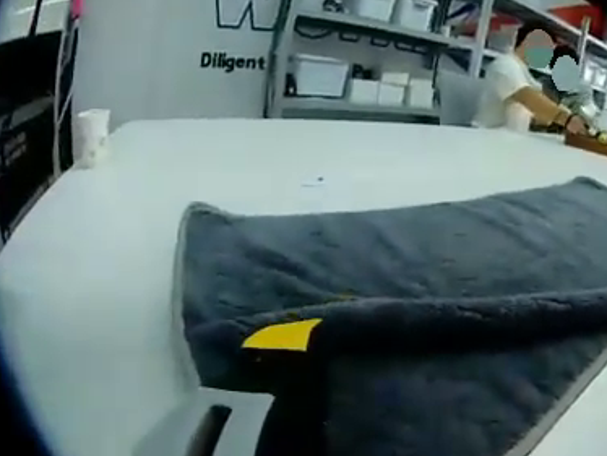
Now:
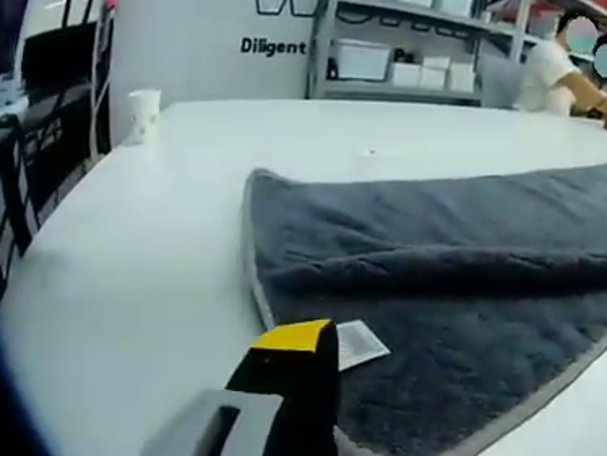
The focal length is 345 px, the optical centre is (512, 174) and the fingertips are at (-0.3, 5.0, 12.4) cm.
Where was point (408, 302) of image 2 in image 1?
[347, 363]
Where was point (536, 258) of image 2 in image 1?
[487, 309]
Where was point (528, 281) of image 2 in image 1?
[481, 333]
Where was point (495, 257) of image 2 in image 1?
[442, 309]
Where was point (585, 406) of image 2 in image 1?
out of view
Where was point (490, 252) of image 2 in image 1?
[436, 304]
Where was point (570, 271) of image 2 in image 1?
[528, 320]
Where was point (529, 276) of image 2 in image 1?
[482, 328]
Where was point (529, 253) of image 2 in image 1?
[480, 304]
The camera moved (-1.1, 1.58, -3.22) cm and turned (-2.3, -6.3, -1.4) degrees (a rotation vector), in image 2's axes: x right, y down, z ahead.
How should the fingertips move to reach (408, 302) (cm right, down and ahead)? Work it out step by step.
Match in image 1: (347, 363)
Lens distortion: too large to triangulate
Estimated depth ≈ 19.8 cm
Right of the camera ≈ -6.5 cm
Down from the camera ≈ 8.0 cm
From the fingertips = (right, down, depth) - fingertips = (-6.5, 8.0, 19.8) - (-0.3, 5.0, 12.4) = (-6.2, 3.0, 7.4) cm
Would closing now pinch that exact spot? no
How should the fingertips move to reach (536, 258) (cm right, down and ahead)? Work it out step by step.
Match in image 1: (487, 309)
Lens distortion: too large to triangulate
Estimated depth ≈ 23.9 cm
Right of the camera ≈ 1.7 cm
Down from the camera ≈ 6.0 cm
From the fingertips = (right, down, depth) - fingertips = (1.7, 6.0, 23.9) - (-0.3, 5.0, 12.4) = (2.0, 1.0, 11.5) cm
Would closing now pinch that exact spot? no
